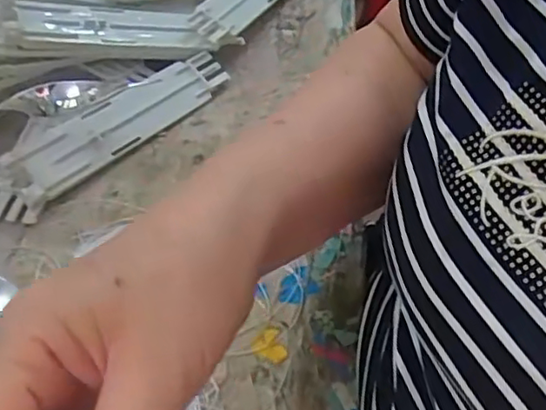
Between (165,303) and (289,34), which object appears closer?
(165,303)

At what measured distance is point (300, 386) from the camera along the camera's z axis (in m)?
0.34

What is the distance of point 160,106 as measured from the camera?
0.46 meters

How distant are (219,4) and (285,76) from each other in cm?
8.3

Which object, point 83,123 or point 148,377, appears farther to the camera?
point 83,123

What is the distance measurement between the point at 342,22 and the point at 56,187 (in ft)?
0.97

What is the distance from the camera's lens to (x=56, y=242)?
1.314ft

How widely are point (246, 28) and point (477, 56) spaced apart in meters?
0.34

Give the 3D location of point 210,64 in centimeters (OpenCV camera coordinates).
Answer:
(-4.9, -11.2, 49.4)

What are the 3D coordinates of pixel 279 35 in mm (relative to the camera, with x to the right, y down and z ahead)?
(6, -151, 544)

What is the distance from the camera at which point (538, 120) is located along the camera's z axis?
19.9 cm

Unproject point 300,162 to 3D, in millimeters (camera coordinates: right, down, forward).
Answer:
(11, -18, 254)

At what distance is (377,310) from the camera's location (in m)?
0.35

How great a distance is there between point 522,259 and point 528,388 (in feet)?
0.13

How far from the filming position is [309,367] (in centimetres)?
34.3

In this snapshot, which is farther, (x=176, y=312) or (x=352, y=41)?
(x=352, y=41)

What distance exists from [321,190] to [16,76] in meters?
0.28

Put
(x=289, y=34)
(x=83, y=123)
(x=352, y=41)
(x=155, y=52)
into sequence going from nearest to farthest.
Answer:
(x=352, y=41)
(x=83, y=123)
(x=155, y=52)
(x=289, y=34)

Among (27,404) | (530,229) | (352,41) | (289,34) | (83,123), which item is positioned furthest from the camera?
(289,34)

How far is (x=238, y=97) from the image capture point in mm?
491

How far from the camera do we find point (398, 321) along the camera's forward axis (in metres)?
0.30

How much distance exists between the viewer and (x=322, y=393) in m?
0.33
